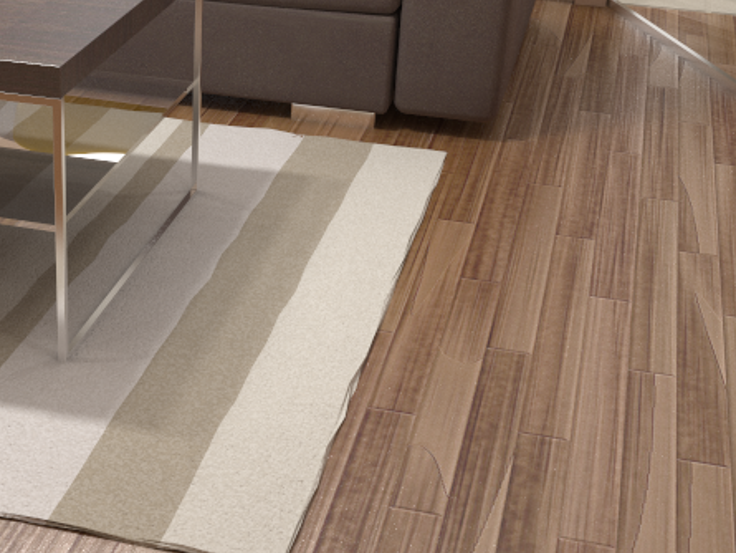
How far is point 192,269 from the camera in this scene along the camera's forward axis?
9.79 feet

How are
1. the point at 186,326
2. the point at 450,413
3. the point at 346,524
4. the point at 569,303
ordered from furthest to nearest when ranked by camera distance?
the point at 569,303
the point at 186,326
the point at 450,413
the point at 346,524

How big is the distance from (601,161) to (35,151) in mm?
1521

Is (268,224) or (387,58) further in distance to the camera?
(387,58)

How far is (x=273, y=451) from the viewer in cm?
238

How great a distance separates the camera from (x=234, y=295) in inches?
114

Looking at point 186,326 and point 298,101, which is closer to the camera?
point 186,326

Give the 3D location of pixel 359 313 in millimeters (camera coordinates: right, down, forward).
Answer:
(-18, 72, 2856)

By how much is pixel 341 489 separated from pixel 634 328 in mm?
838

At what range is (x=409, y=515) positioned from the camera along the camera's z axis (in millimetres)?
2271

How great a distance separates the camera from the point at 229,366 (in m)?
2.63

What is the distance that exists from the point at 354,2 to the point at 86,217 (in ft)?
3.06

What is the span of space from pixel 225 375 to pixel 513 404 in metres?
0.51

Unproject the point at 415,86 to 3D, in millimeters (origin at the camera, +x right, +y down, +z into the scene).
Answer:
(116, -473, 3730)

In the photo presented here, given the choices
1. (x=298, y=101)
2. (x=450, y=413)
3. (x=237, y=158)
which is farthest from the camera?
(x=298, y=101)

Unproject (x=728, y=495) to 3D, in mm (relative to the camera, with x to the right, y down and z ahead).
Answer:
(565, 348, 2402)

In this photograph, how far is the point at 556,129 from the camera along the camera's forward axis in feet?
12.8

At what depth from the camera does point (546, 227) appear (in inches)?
131

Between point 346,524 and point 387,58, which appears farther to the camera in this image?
point 387,58

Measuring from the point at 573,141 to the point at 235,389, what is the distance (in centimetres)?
157

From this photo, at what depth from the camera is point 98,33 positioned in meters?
2.53

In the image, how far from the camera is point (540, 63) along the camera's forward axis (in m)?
4.42

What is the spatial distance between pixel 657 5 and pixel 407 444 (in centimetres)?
264
